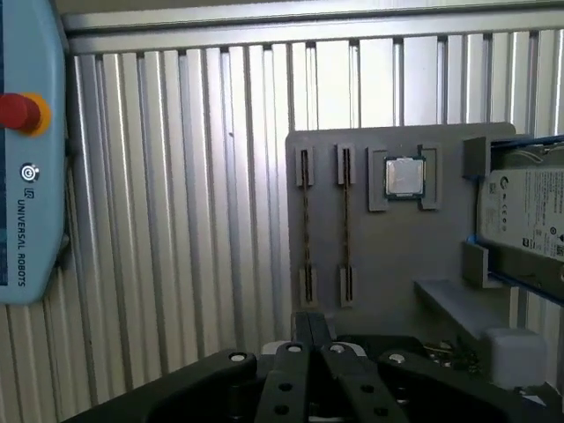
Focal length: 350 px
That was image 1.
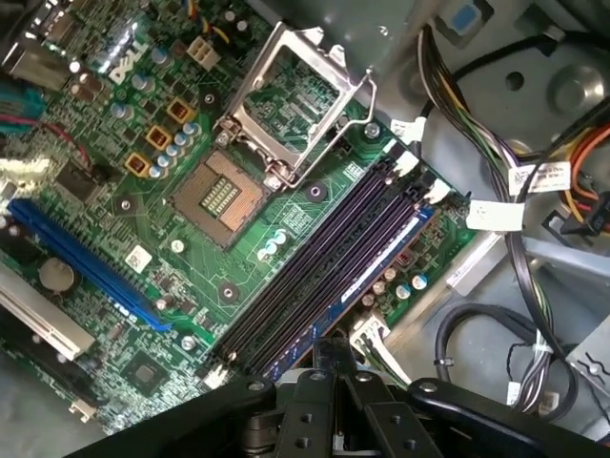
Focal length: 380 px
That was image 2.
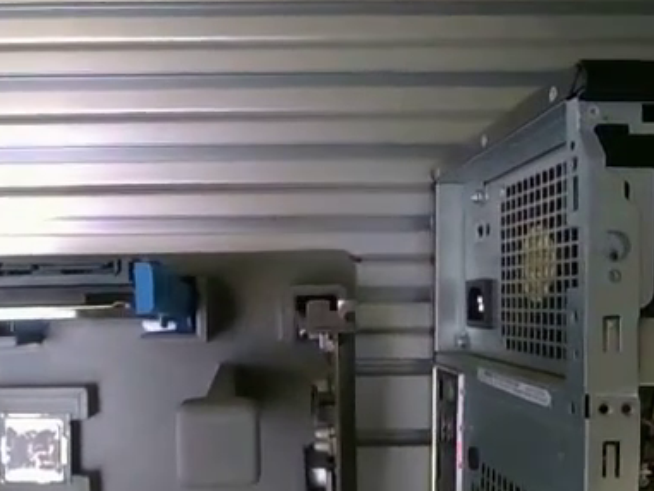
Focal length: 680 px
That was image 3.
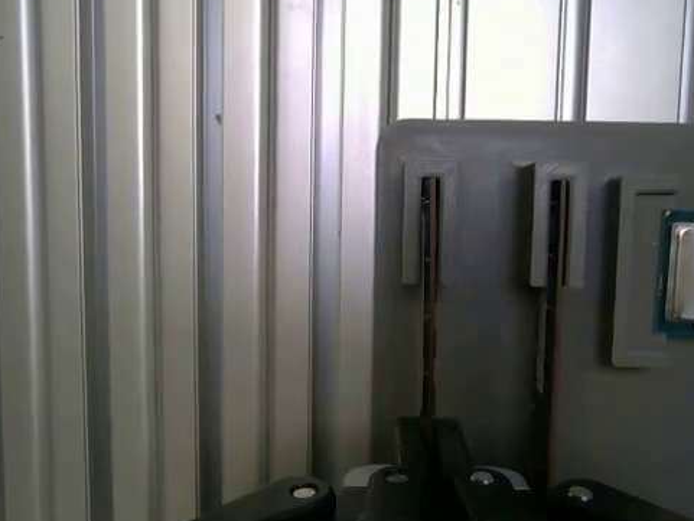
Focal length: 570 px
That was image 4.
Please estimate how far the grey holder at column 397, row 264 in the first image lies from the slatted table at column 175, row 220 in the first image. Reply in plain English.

Measured point to point, the grey holder at column 397, row 264 in the first image and the slatted table at column 175, row 220 in the first image are 0.215 meters apart.

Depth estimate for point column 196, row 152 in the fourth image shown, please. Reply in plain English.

The camera is separated from point column 196, row 152 in the fourth image shown by 0.192 meters.

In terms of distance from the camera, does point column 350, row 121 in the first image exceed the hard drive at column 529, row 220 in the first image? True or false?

true

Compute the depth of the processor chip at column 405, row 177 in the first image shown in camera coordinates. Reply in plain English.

The camera sees the processor chip at column 405, row 177 in the first image shown at a depth of 0.305 meters.

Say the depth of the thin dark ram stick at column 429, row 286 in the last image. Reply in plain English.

The camera is separated from the thin dark ram stick at column 429, row 286 in the last image by 0.175 meters.

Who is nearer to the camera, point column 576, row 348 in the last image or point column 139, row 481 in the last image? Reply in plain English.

In the comparison between point column 576, row 348 in the last image and point column 139, row 481 in the last image, the closer to the camera is point column 576, row 348 in the last image.

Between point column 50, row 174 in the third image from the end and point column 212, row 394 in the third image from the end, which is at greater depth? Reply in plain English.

Out of point column 50, row 174 in the third image from the end and point column 212, row 394 in the third image from the end, the one further from the camera is point column 50, row 174 in the third image from the end.

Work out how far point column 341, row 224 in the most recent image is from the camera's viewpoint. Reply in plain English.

The photo places point column 341, row 224 in the most recent image at a depth of 0.188 meters.

